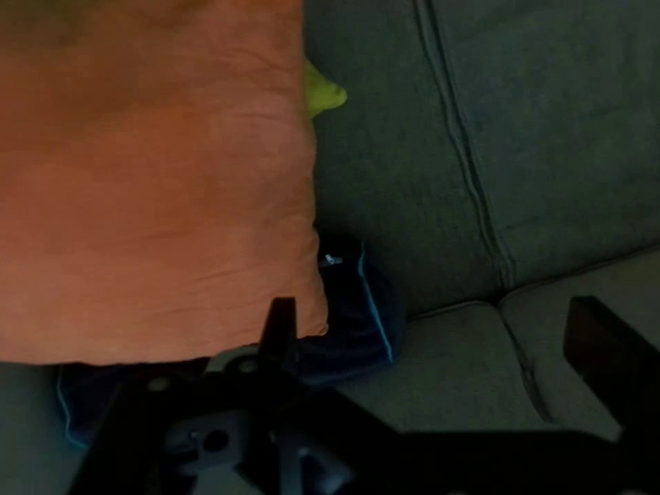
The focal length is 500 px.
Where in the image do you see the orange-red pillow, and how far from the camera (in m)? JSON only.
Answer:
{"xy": [122, 199], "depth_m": 0.381}

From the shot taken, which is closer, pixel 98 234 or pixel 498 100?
pixel 98 234

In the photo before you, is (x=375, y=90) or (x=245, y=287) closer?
(x=245, y=287)

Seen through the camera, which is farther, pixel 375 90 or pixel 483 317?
pixel 483 317

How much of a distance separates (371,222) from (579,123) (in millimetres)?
270

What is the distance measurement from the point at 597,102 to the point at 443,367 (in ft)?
1.187

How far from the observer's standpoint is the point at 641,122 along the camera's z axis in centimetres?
58.4

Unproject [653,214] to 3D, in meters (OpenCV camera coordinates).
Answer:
(0.412, -0.042, 0.635)

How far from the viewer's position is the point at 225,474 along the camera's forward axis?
2.051 ft

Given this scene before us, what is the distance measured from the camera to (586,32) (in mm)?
540

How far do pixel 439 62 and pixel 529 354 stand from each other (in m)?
0.367

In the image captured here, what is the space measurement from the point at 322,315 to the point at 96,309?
22.8 cm

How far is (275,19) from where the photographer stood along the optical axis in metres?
0.348

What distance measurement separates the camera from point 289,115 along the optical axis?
38.8cm

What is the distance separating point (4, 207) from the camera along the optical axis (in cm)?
37.5

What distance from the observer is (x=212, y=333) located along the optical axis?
1.584 feet

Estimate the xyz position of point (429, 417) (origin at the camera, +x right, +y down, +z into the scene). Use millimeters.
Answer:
(117, 201, 591)

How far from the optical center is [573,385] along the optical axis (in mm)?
577
